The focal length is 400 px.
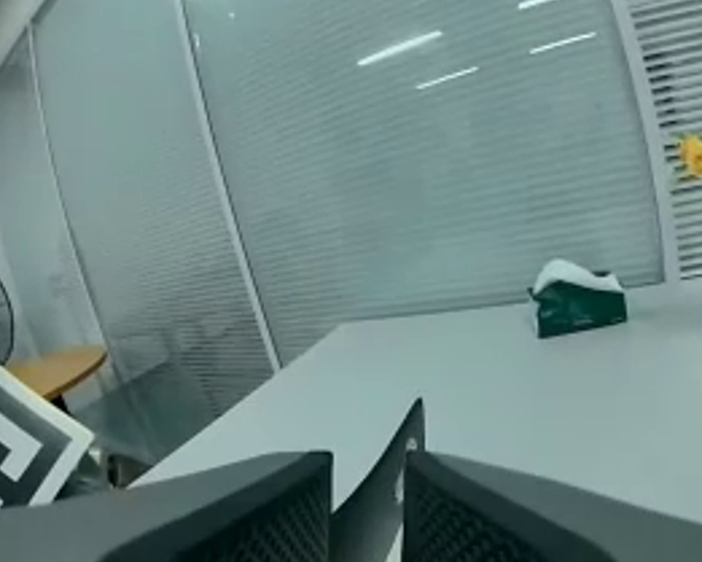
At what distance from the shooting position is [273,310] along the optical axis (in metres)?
1.196

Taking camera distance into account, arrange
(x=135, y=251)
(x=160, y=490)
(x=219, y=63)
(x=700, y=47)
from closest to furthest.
1. (x=160, y=490)
2. (x=700, y=47)
3. (x=219, y=63)
4. (x=135, y=251)

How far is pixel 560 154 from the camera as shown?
725 millimetres

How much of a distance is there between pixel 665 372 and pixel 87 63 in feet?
6.362

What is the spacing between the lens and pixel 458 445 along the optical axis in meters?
0.452

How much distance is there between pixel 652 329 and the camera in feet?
1.774

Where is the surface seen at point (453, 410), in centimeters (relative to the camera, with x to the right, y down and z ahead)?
(13.7, 17.6, 52.8)

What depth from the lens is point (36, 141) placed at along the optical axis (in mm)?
1641

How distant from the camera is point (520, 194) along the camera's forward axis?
0.787 m

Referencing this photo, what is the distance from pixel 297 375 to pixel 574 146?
2.358 feet

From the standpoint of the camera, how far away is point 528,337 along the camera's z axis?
0.674 metres

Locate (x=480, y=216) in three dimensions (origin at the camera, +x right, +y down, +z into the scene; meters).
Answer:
(0.278, -0.138, 0.839)

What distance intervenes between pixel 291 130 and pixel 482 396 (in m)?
0.782

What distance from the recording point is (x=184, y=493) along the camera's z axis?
0.080 metres

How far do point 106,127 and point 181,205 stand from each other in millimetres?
505

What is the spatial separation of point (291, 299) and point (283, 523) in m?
1.074

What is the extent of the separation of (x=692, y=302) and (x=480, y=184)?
1.542 feet

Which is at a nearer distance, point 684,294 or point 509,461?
point 509,461

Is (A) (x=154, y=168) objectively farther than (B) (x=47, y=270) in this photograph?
No

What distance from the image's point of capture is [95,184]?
146.5 centimetres

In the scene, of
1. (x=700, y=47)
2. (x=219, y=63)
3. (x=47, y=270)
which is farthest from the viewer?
(x=47, y=270)

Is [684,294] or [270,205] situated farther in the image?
[270,205]

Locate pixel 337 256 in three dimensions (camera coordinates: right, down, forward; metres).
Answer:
(-0.035, -0.062, 1.035)
